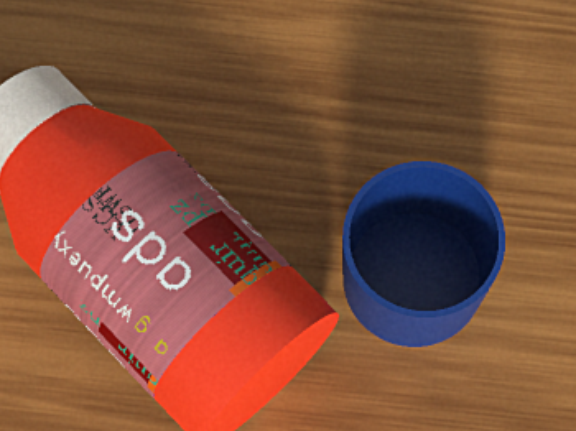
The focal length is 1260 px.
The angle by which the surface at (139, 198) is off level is 14 degrees.
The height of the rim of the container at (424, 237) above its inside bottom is 33 mm.
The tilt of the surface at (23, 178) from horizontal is 40 degrees.
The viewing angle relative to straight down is 17 degrees.
